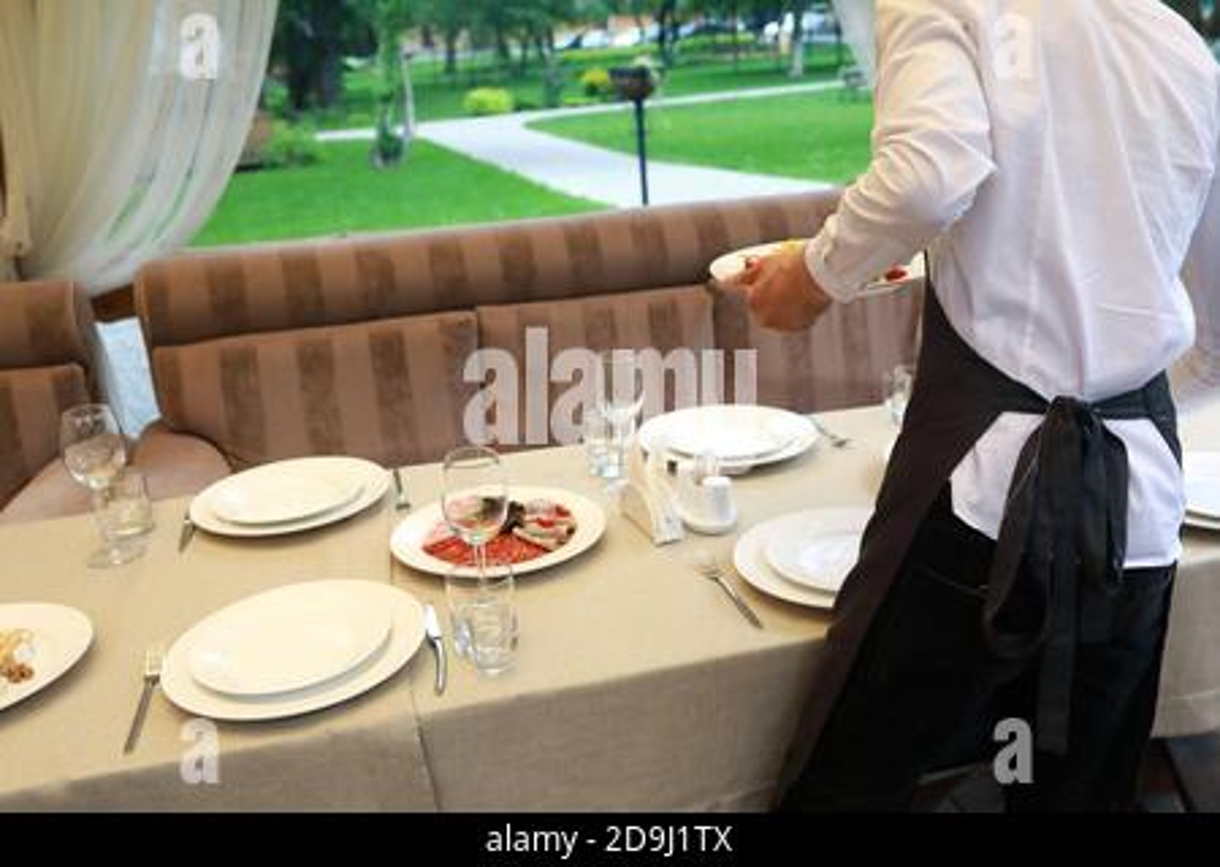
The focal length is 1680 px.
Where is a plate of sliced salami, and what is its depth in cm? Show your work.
Position in the image: (513, 545)
Endpoints: (391, 551), (603, 521)
Size in pixels = √((603 − 391)² + (551 − 521)²) = 214 px
Actual size ≈ 28.6 cm
Depth = focal length × actual size ÷ size in pixels = 1680 × 28.6 ÷ 214 = 224.5 cm
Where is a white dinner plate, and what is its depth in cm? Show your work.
Position in the image: (313, 694)
Endpoints: (177, 705), (421, 635)
Size in pixels = √((421 − 177)² + (705 − 635)²) = 254 px
Actual size ≈ 29.4 cm
Depth = focal length × actual size ÷ size in pixels = 1680 × 29.4 ÷ 254 = 194.5 cm
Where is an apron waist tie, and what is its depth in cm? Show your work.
Position in the image: (1061, 545)
Endpoints: (1039, 746), (1091, 405)
Size in pixels = √((1091 − 1039)² + (746 − 405)²) = 345 px
Actual size ≈ 38.2 cm
Depth = focal length × actual size ÷ size in pixels = 1680 × 38.2 ÷ 345 = 186.0 cm
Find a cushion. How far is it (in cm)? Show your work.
Position in the image: (323, 391)
Endpoints: (158, 399), (473, 386)
Size in pixels = √((473 − 158)² + (399 − 386)²) = 315 px
Actual size ≈ 63.4 cm
Depth = focal length × actual size ÷ size in pixels = 1680 × 63.4 ÷ 315 = 338.1 cm
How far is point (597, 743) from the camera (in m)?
1.95
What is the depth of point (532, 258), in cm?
351.2
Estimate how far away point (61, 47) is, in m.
3.68
